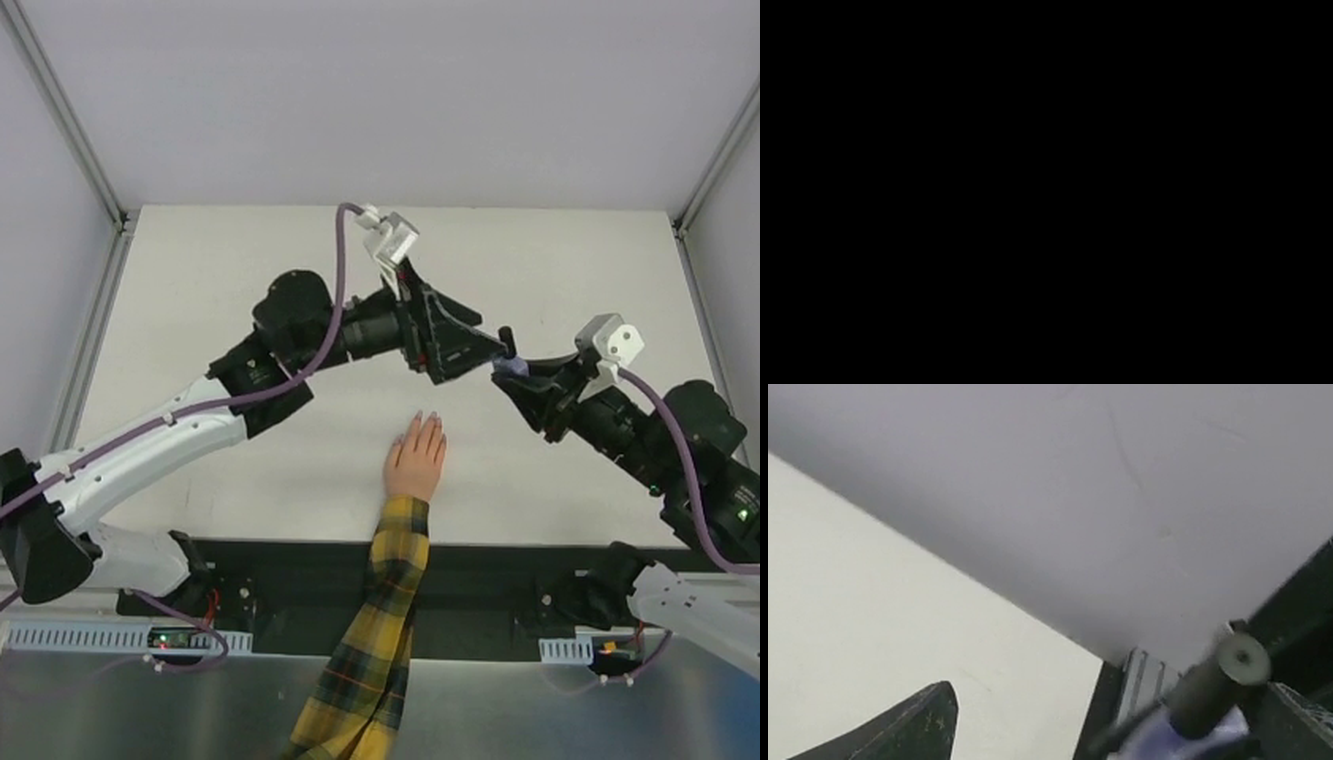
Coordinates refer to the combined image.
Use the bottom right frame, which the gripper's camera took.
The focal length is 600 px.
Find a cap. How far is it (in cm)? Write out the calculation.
Location: (1219, 679)
Endpoints: (1198, 665), (1234, 706)
Size in the image = √((1234 - 1198)² + (706 - 665)²) = 55 px
True size ≈ 1.4 cm
Depth = focal length × true size / size in the image = 600 × 1.4 / 55 = 15.3 cm
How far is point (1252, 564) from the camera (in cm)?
70.6
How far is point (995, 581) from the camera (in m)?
0.786
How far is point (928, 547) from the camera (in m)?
0.774
